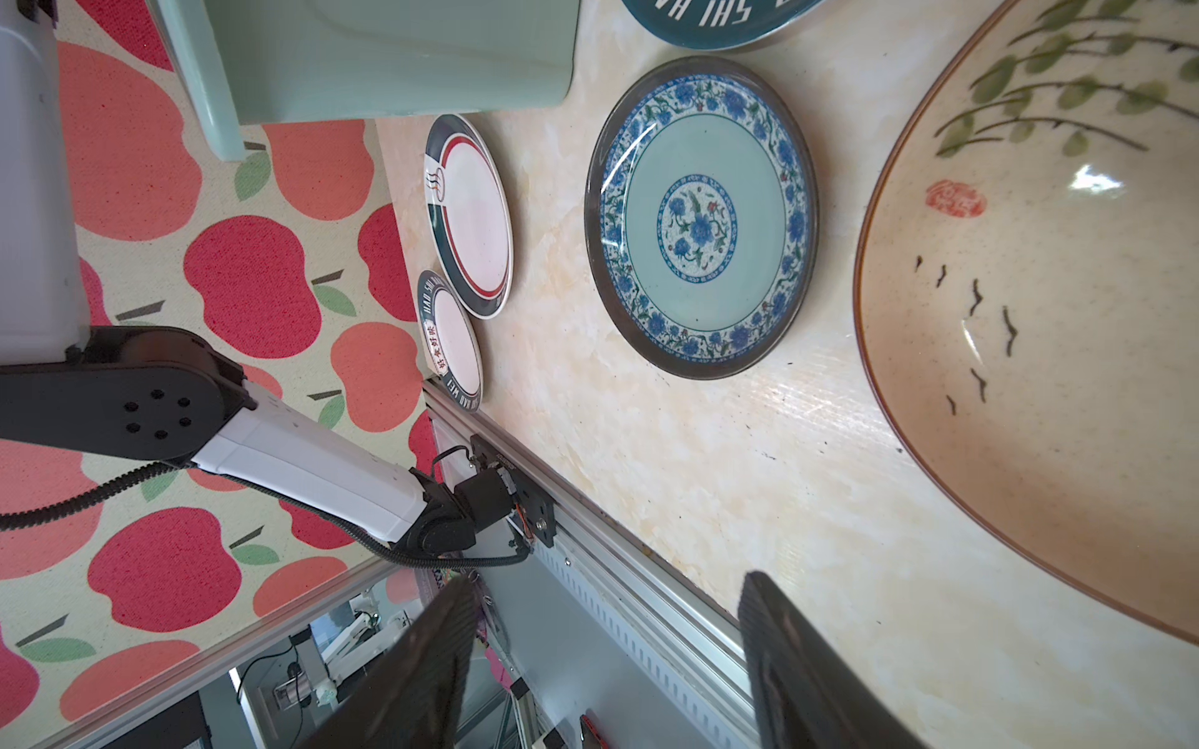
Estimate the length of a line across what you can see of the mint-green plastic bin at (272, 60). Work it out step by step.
Actual span ≈ 19.0 cm
Edges: (182, 80), (569, 80)
Apparent span = 569 − 182 = 387 px
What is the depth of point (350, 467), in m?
0.377
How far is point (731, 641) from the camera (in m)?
0.310
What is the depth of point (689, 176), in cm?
22.3
